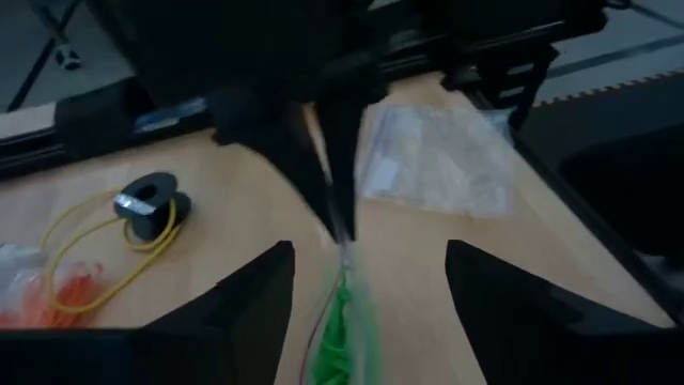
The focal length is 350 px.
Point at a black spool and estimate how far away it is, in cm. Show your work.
Location: (143, 199)
Opposite edges: (135, 180), (166, 225)
Span in pixels = √((166 - 135)² + (225 - 180)²) = 55 px
Actual span ≈ 6.1 cm
Distance = focal length × actual span / span in pixels = 350 × 6.1 / 55 = 38.8 cm
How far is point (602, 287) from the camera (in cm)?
29.2
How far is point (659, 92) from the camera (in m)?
1.528
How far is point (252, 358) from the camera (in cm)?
7.0
